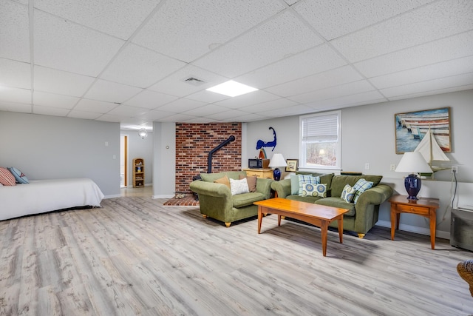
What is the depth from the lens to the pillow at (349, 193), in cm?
362.3
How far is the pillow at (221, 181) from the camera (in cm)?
450.0
